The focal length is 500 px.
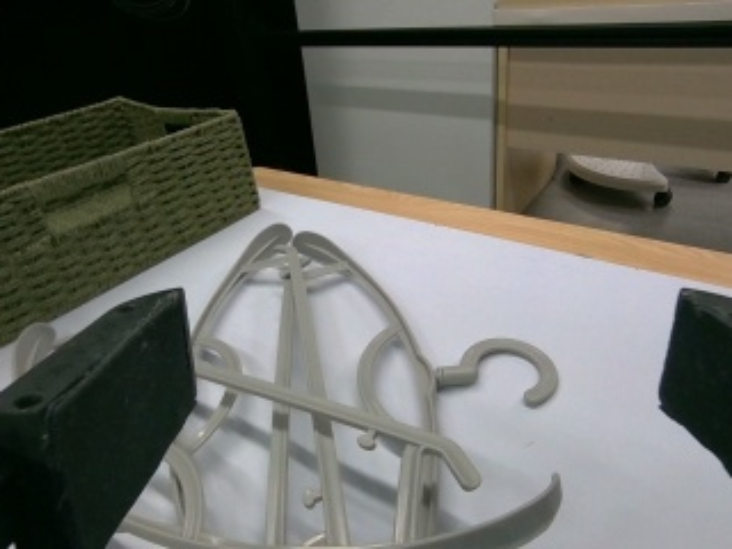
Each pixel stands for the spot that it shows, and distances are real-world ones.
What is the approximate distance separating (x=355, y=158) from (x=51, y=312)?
1.480m

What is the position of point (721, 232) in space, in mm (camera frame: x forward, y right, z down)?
(1534, 1131, -135)

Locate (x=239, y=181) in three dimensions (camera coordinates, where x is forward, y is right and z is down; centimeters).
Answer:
(58.5, -14.8, -10.8)

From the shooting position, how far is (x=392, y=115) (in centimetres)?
167.1

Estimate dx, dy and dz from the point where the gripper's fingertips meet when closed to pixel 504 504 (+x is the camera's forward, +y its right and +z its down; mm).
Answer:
(148, 61, 115)

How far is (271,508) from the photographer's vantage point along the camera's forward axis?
273mm

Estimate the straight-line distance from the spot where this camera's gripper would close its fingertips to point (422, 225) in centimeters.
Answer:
42.6

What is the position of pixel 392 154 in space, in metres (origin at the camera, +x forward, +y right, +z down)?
(1.745, 0.094, -0.422)

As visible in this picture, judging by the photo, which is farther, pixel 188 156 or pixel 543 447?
pixel 188 156

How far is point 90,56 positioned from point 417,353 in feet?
3.651

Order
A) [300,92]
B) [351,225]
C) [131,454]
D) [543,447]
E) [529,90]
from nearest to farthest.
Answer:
[131,454], [543,447], [351,225], [529,90], [300,92]

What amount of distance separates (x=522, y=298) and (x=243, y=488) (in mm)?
254

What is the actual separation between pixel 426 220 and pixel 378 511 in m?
0.363

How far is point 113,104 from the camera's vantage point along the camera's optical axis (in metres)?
0.696

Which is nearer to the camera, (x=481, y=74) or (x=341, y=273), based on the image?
(x=341, y=273)

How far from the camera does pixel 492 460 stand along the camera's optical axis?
28.3 cm

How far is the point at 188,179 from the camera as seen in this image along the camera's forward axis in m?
0.534

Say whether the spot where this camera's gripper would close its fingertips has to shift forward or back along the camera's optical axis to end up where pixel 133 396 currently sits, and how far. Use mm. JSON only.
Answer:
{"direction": "back", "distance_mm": 38}

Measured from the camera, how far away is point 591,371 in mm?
330

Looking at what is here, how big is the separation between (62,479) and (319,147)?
1924 mm

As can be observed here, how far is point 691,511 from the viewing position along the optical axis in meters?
0.243

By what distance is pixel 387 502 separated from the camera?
27.0cm

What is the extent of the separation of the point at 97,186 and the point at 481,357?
374mm

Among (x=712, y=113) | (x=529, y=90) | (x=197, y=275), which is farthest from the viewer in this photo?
(x=529, y=90)

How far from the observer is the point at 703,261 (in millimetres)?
450

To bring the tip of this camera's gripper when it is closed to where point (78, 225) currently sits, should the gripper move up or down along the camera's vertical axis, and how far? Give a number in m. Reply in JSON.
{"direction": "up", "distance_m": 0.051}

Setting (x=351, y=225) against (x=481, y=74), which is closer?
(x=351, y=225)
